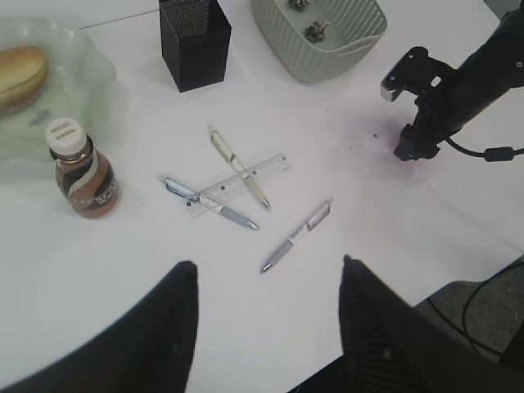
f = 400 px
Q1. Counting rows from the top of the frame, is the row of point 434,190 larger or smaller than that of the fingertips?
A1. Smaller.

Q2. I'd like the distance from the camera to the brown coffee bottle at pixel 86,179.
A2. 40.8 cm.

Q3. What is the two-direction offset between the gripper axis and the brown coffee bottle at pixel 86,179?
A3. 18.2 cm to the left, then 7.1 cm down.

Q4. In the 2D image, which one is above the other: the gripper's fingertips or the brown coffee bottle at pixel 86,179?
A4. The brown coffee bottle at pixel 86,179.

